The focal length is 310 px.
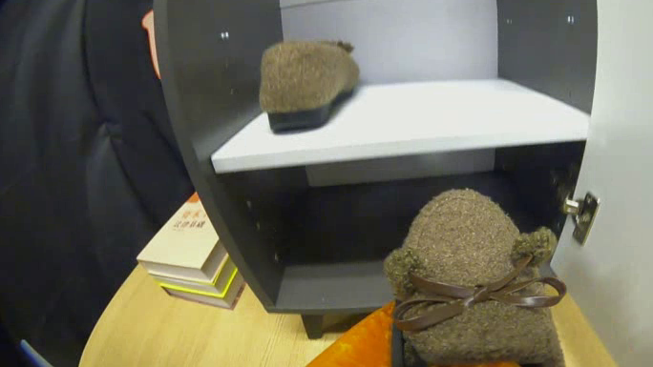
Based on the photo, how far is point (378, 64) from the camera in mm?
413

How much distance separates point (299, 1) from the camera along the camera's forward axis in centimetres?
37.8

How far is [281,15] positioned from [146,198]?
29.91 inches

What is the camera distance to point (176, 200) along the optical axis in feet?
2.905

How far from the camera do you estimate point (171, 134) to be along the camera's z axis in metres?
0.794

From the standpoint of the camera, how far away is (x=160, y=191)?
0.868 m

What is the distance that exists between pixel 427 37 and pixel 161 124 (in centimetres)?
72.9

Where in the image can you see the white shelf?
[435, 120]

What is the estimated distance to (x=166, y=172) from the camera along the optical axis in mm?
847

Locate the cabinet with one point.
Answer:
(206, 58)

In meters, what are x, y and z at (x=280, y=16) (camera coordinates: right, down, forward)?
(-0.081, -0.263, 0.380)

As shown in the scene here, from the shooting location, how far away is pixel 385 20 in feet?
1.246

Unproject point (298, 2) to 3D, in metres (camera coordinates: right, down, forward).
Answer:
(-0.059, -0.293, 0.379)

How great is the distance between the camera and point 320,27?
0.396 meters
